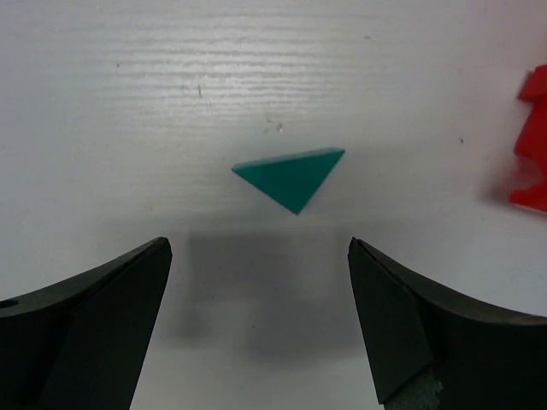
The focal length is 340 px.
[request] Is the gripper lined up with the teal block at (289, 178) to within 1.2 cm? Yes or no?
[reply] no
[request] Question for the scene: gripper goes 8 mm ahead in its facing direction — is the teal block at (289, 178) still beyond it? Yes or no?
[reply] yes
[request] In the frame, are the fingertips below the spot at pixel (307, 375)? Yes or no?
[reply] no
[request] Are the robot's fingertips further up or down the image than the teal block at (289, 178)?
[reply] down
